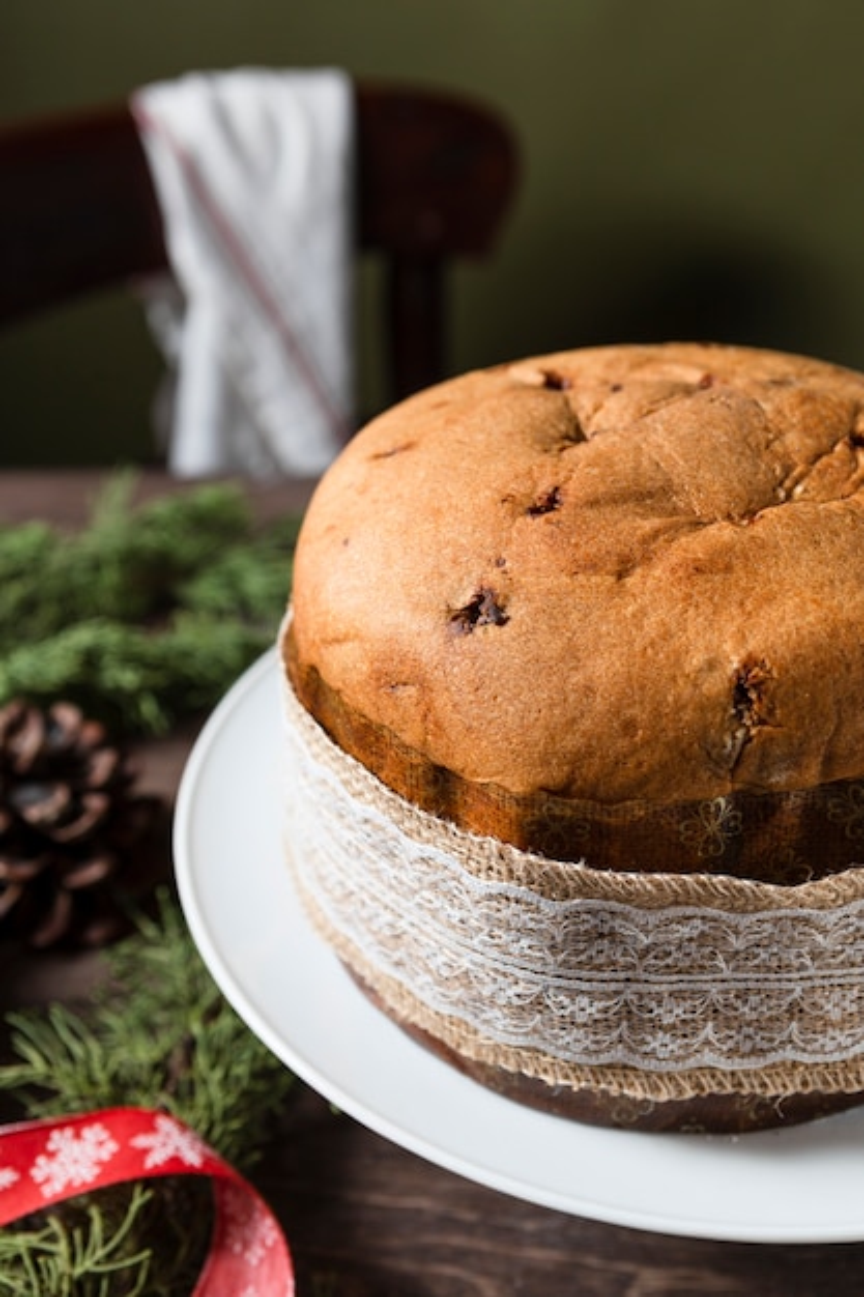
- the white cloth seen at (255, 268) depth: 1.56 metres
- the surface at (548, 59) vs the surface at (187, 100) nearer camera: the surface at (187, 100)
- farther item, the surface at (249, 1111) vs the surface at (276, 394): the surface at (276, 394)
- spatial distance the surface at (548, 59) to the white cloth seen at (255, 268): 0.44 metres
